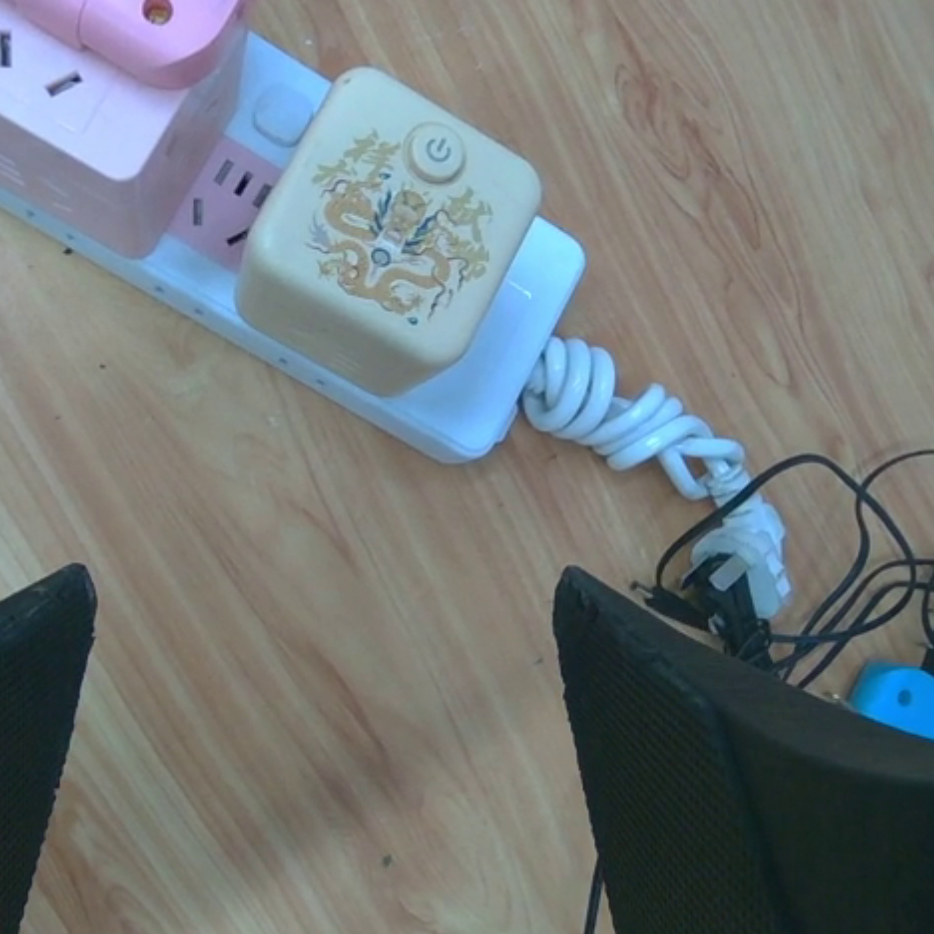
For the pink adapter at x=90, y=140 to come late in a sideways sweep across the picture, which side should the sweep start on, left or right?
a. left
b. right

b.

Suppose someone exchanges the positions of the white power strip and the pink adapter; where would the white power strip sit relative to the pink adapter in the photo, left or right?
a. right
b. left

b.

